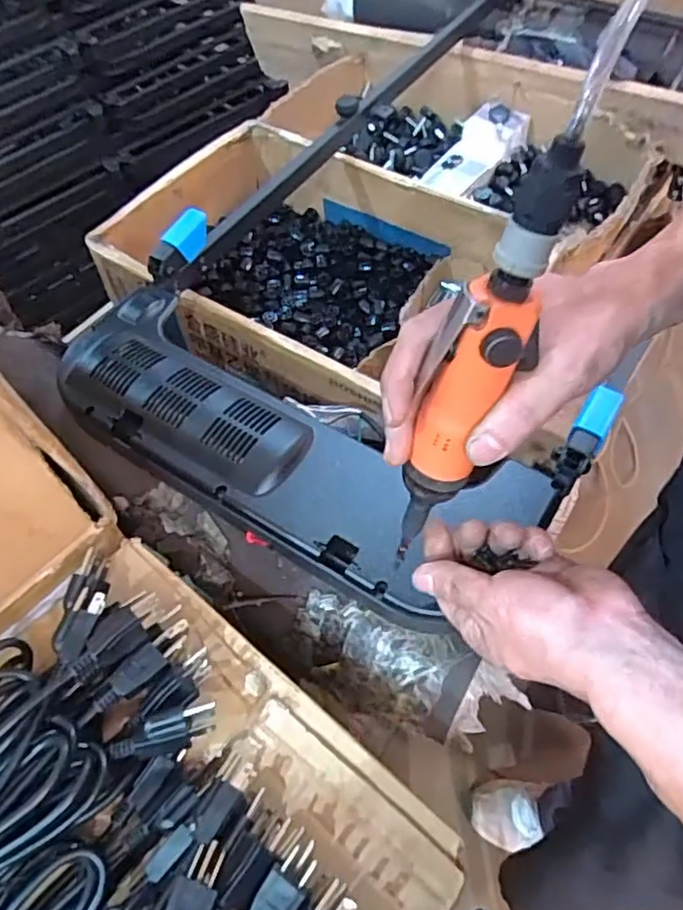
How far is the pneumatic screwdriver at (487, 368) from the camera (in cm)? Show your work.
Opposite edges: (584, 148), (405, 510)
Actual size parallel to the image plane ~ 21.4 cm
Size in pixels = sqrt((584 - 405)**2 + (510 - 148)**2) = 404 px
Focal length ~ 640 px
Depth = focal length * actual size / size in pixels = 640 * 21.4 / 404 = 33.9 cm
